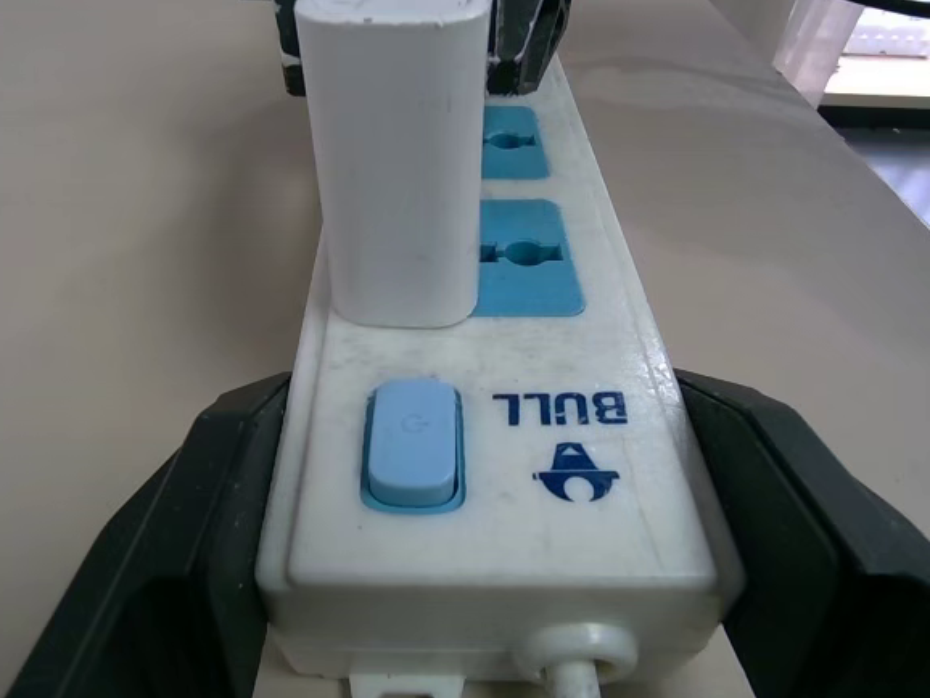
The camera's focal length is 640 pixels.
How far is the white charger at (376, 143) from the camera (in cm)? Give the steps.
True size: about 2.1 cm
Opposite edges: (314, 143), (481, 143)
Size in pixels = 481 - 314 = 167 px
Distance = focal length * true size / size in pixels = 640 * 2.1 / 167 = 8.0 cm
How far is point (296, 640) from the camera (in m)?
0.078
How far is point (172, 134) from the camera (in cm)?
19.6
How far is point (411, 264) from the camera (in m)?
0.090
